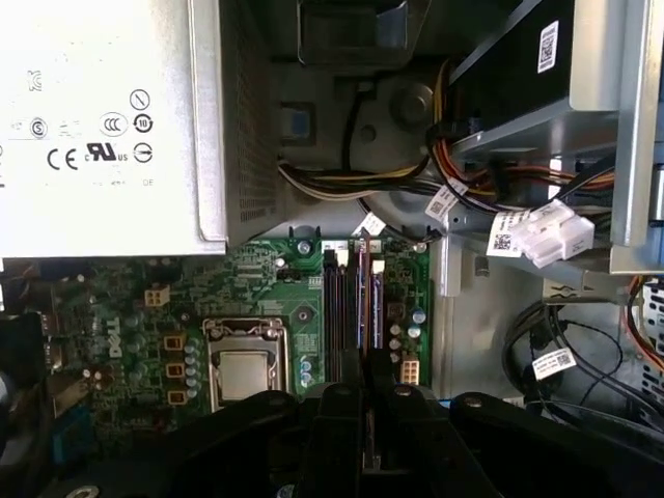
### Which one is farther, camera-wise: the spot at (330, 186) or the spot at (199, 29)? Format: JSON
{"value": "spot at (330, 186)"}

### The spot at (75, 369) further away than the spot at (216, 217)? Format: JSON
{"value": true}

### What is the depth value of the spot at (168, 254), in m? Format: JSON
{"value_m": 0.112}

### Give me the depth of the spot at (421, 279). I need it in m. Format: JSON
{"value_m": 0.261}

